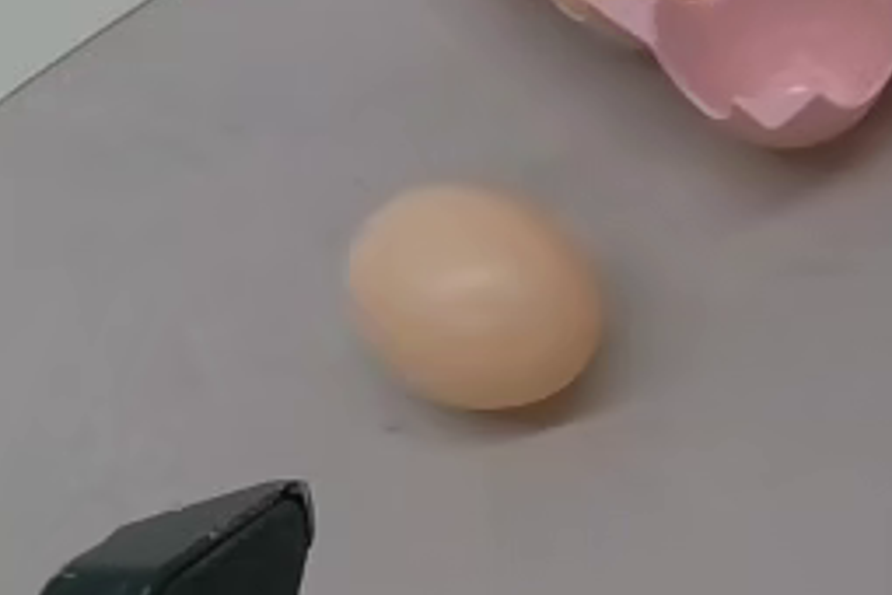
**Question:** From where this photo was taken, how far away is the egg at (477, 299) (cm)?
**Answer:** 23.6 centimetres

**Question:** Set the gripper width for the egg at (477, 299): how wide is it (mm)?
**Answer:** 46 millimetres

